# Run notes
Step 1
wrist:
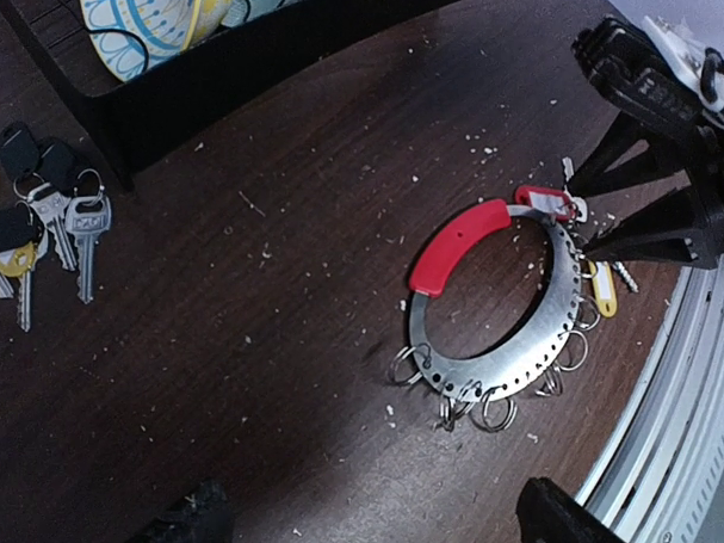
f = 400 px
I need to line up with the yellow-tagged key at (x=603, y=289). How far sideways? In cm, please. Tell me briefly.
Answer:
14.8 centimeters right, more or less.
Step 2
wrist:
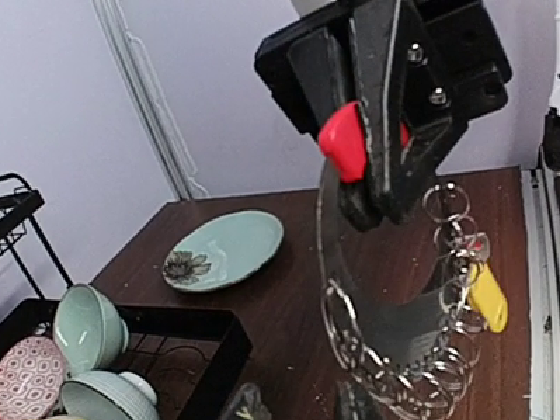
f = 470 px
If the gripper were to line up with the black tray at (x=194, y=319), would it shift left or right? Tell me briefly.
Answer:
Left for the black tray at (x=194, y=319).
